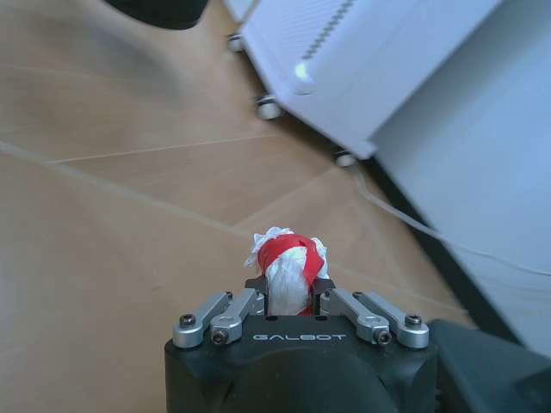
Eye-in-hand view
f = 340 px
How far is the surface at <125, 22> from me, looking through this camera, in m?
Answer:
Roughly 0.678 m
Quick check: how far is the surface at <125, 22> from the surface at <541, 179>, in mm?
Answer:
Roughly 946 mm
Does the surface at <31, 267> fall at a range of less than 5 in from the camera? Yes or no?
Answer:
No
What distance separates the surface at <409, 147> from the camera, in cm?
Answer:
Roughly 104.0 cm
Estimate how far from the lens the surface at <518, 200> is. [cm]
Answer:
Roughly 75.2 cm
